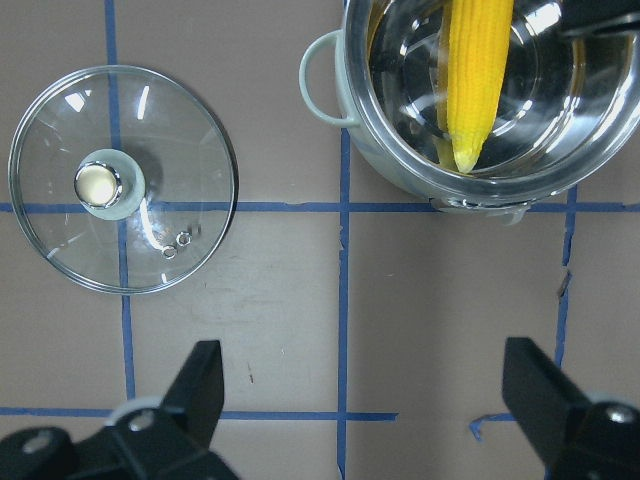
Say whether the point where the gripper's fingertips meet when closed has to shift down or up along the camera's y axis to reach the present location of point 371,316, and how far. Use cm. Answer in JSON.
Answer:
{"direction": "down", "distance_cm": 4.3}

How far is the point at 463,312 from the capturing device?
495mm

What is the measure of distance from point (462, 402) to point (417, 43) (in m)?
0.370

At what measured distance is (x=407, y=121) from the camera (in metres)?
0.431

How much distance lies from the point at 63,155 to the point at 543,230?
49.7cm

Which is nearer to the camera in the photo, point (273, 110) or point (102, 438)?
point (102, 438)

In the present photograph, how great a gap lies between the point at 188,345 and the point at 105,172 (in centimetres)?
19.4

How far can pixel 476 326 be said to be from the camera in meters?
0.498

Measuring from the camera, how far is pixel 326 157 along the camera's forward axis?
470mm

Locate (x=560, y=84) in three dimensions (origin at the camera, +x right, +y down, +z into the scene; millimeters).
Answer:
(206, -137, 414)

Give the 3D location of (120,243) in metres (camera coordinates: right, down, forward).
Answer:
(-0.213, 0.005, 0.481)

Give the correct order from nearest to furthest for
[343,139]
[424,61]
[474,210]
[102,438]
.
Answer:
[102,438]
[474,210]
[424,61]
[343,139]

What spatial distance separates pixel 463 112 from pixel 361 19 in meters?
0.119

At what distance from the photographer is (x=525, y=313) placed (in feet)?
1.634

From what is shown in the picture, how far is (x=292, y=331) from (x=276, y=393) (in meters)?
0.070

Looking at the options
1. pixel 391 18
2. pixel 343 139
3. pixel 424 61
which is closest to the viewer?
pixel 391 18

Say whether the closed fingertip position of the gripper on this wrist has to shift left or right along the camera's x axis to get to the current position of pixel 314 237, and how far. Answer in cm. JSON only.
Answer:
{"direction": "left", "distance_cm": 2.5}

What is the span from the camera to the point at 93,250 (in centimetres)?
48.2

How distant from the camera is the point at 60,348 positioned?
19.53 inches

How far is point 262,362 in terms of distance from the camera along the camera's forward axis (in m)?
0.494

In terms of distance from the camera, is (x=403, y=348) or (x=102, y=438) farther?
(x=403, y=348)

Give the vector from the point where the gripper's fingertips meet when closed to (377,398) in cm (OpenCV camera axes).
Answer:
(4.1, 13.2, 33.9)

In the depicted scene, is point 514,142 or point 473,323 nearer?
point 514,142

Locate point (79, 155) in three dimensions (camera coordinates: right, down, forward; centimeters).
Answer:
(-25.1, -8.4, 47.1)

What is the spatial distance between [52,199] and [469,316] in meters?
0.449

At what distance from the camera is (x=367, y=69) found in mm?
334

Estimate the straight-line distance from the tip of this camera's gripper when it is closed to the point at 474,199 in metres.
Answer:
0.222
